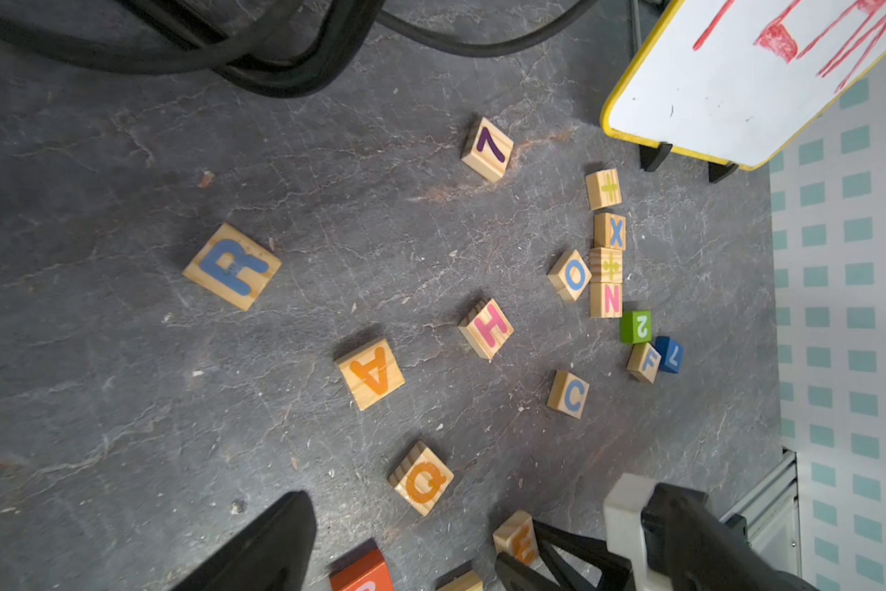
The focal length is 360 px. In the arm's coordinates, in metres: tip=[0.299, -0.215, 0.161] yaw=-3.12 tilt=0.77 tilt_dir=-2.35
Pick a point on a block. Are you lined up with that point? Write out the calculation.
Block: pixel (233, 267)
Spot straight below the gripper: (344, 408)
Offset right in the picture ≈ -0.055 m
Offset up in the picture ≈ 0.073 m
Picture right, in the arm's axes = (cos(yaw), sin(yaw)) = (cos(-3.12), sin(-3.12)) = (-1.000, -0.022)
Picture up, in the arm's axes = (-sin(yaw), cos(yaw)) = (0.022, -1.000)
Move = offset right × picture right + offset up × picture up = -0.055 × (-1.000, -0.022) + 0.073 × (0.022, -1.000) = (0.057, -0.072) m
Goal = tip + move = (0.299, -0.215) + (0.057, -0.072) = (0.356, -0.287) m
Length of the move = √(0.057² + (-0.072)²) = 0.092 m
Lined up (within 0.02 m)? 0.092 ≥ 0.02, so no
